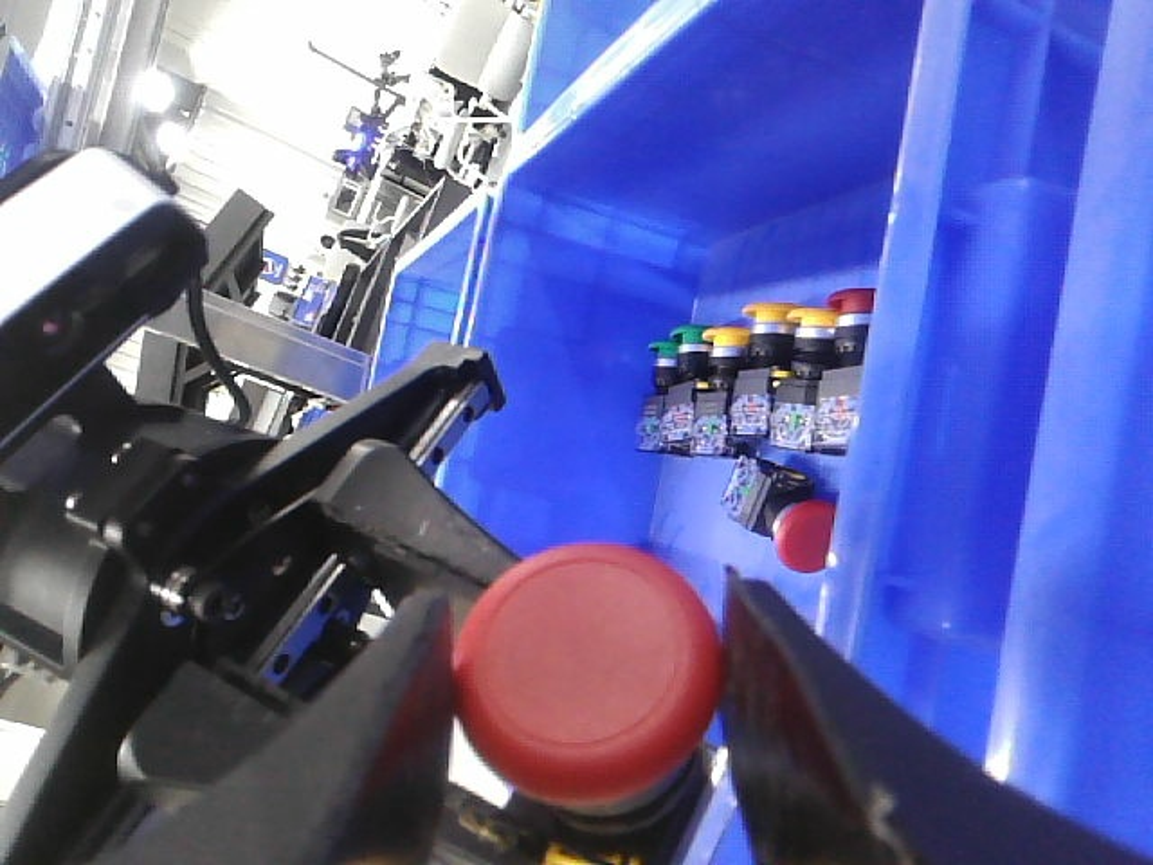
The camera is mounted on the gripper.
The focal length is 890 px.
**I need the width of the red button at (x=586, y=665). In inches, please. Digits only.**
1.4

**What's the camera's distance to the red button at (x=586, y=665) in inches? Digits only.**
4.8

